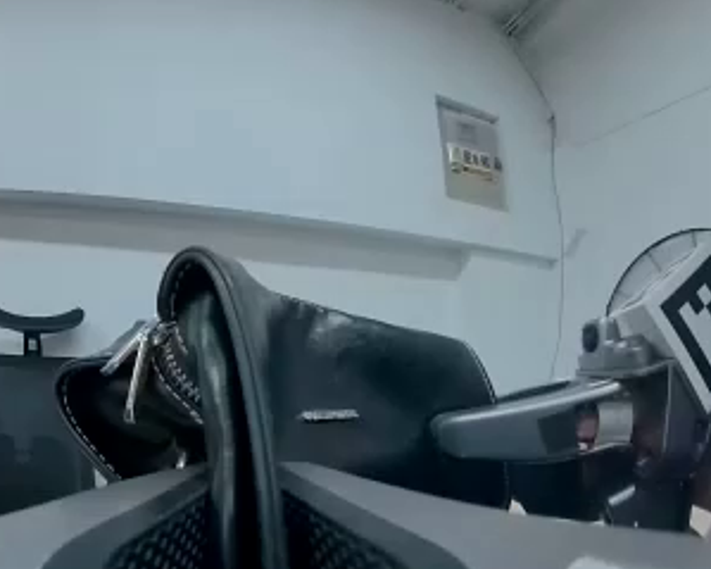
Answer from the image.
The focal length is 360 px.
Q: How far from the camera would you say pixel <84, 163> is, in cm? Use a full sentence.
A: The estimated depth of pixel <84, 163> from the camera is 92.2 cm.
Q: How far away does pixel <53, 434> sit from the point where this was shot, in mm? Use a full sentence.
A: From the viewpoint of this photo, pixel <53, 434> is 738 mm away.
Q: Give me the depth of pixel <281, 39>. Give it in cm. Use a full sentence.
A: The camera is separated from pixel <281, 39> by 132.4 cm.
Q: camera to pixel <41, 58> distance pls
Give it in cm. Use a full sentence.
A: From the lens, pixel <41, 58> is about 85.4 cm away.
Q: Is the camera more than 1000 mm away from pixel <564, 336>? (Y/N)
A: Y
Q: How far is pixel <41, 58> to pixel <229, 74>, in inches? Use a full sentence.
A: Measured point to point, pixel <41, 58> and pixel <229, 74> are 28.8 in apart.
